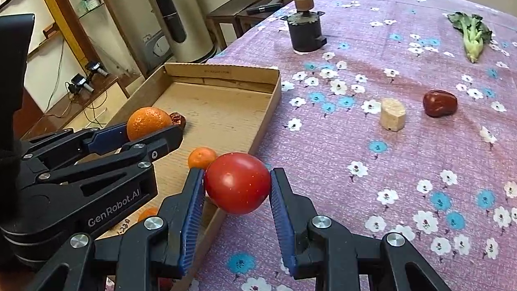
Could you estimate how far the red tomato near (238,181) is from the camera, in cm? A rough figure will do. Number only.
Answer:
11
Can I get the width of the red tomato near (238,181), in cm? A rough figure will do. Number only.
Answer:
3
